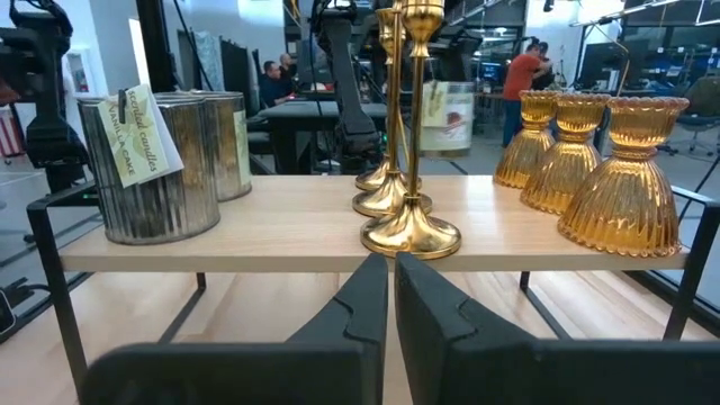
The nearer to the camera, of the point at <269, 213> and the point at <699, 312>, is the point at <269, 213>.
Comparing the point at <642, 318> and the point at <258, 128>, the more distant object is the point at <258, 128>.
The distance from the point at <548, 295> to the point at <269, 213> is 14.0 inches.
When the point at <621, 233> and the point at <529, 296> are compared by distance to the camera, the closer is the point at <621, 233>.
The camera's distance to the point at <548, 295> comes out to 17.5 inches.
